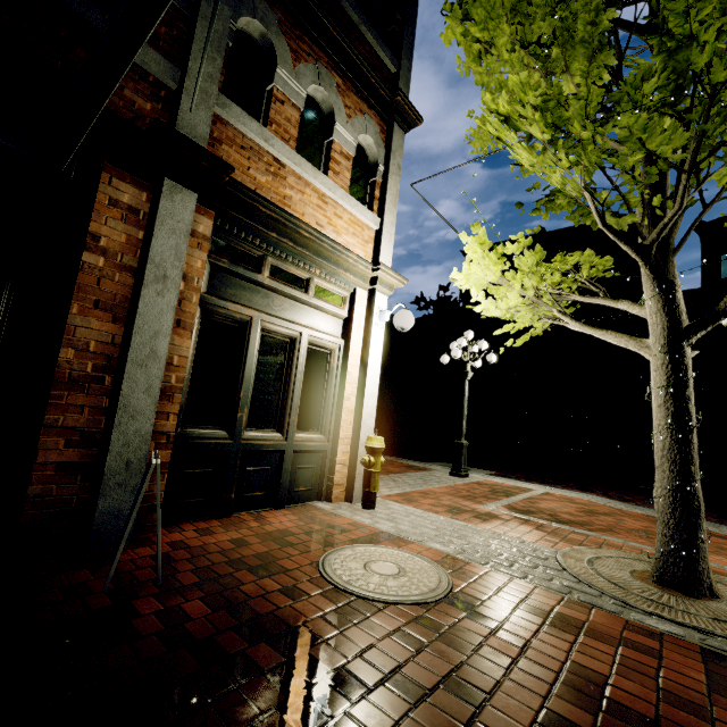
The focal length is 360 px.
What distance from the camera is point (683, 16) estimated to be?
6.77ft

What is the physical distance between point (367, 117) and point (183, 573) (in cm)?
611

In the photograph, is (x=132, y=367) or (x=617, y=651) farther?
(x=132, y=367)

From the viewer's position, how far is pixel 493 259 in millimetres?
4578

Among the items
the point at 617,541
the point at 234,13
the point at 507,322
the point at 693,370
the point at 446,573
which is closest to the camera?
the point at 446,573

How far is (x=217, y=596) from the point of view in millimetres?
2311

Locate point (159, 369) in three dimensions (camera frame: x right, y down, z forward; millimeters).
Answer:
(-1753, 54, 3125)

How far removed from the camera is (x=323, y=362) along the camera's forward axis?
204 inches

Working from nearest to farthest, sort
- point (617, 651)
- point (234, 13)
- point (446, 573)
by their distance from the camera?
point (617, 651)
point (446, 573)
point (234, 13)

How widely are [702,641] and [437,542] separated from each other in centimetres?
201

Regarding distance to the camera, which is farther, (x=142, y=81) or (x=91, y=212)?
(x=142, y=81)

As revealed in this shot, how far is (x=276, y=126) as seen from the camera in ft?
14.0

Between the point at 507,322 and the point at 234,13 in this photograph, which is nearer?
the point at 234,13

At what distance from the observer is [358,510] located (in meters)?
4.69

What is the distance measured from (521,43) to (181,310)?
442cm

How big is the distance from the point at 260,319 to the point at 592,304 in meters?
19.1

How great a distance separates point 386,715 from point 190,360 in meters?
3.19

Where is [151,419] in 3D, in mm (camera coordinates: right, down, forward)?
(-1792, 476, 3074)

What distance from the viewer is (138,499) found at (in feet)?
7.61

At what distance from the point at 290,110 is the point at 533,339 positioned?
2339 centimetres

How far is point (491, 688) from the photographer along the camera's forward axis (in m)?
1.76

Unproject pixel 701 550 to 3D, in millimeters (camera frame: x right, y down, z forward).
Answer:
(2943, 1628, 3166)

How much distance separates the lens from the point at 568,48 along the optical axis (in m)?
3.55
